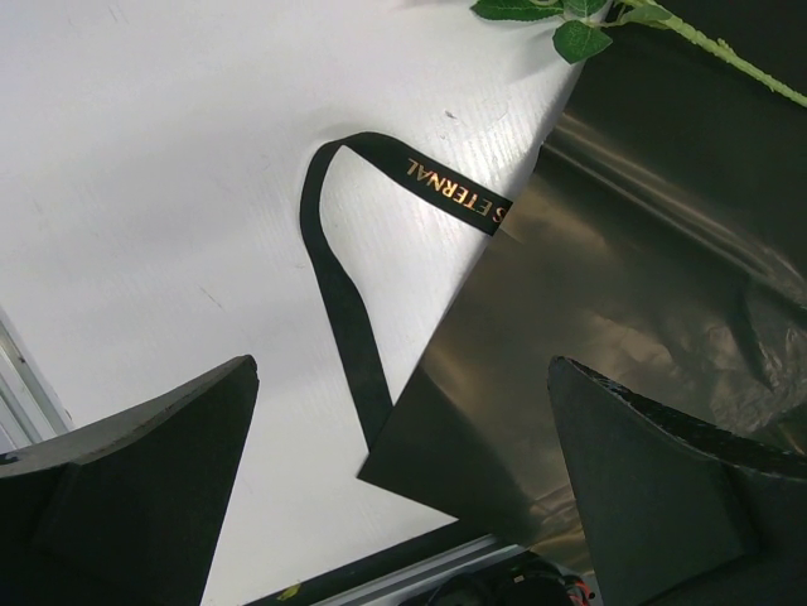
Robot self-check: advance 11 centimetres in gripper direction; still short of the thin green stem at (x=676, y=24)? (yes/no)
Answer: yes
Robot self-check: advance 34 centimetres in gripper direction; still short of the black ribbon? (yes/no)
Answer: no
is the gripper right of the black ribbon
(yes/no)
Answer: no
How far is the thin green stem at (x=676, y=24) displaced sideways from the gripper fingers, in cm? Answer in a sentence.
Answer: The side offset from the fingertips to the thin green stem at (x=676, y=24) works out to 15.7 centimetres right.
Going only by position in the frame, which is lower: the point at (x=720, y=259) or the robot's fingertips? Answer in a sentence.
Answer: In the frame, the robot's fingertips appear lower than the point at (x=720, y=259).
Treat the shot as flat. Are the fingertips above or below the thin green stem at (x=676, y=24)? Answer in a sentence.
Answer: In the shot, the fingertips are below the thin green stem at (x=676, y=24).
